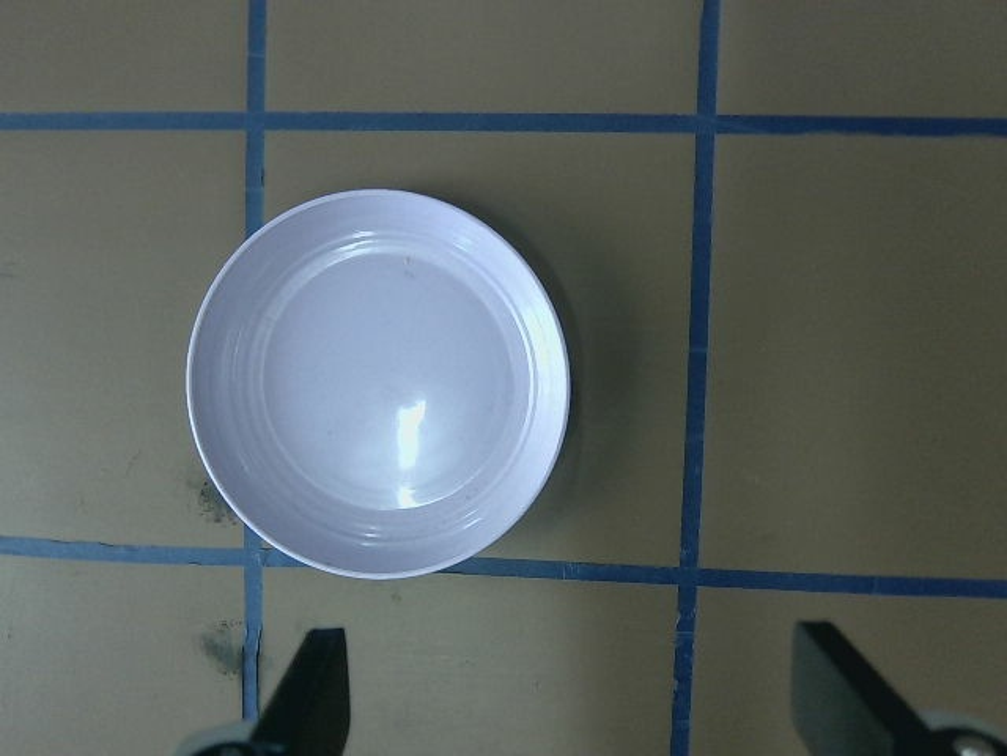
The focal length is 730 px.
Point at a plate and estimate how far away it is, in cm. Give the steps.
Pixel: (379, 369)
Edges: (377, 191), (377, 577)
Apparent size = 577 - 191 = 386 px
Real size ~ 20.0 cm
Depth = focal length * real size / apparent size = 730 * 20.0 / 386 = 37.8 cm
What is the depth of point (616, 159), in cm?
38.6
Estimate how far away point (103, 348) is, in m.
0.41
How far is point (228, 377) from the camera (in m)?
0.39
